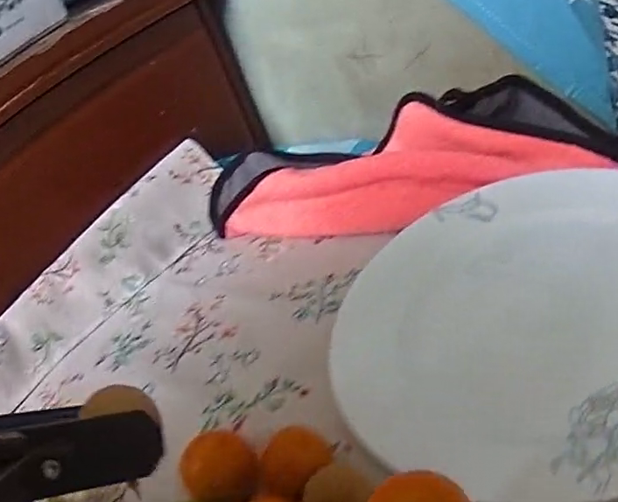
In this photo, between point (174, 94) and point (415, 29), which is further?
point (174, 94)

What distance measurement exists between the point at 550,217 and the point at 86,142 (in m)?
0.34

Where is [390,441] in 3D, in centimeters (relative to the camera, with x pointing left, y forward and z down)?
(-3.1, 24.5, 7.4)

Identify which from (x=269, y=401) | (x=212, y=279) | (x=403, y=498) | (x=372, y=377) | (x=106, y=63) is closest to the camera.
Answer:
(x=403, y=498)

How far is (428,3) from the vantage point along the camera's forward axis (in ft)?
1.34

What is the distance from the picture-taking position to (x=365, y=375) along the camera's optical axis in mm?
281

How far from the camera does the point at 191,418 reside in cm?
31.5

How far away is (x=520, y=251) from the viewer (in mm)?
314

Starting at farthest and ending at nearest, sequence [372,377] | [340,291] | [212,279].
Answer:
[212,279], [340,291], [372,377]

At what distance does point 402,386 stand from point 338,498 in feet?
0.23

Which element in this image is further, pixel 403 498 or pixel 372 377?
pixel 372 377

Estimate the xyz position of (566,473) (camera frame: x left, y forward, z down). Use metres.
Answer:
(-0.088, 0.201, 0.075)

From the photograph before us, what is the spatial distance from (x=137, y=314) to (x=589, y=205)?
0.944 feet

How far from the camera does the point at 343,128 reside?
1.779 ft

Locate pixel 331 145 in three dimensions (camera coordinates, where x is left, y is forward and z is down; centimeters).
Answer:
(-1.7, 54.4, -8.9)

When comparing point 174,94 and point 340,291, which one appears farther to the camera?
point 174,94

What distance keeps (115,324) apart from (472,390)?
26.0 centimetres

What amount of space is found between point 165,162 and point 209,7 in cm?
14.5

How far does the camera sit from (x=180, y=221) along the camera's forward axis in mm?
494

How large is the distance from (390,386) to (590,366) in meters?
0.09

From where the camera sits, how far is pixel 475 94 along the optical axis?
0.37m

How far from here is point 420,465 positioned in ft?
0.75

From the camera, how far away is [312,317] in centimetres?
34.9
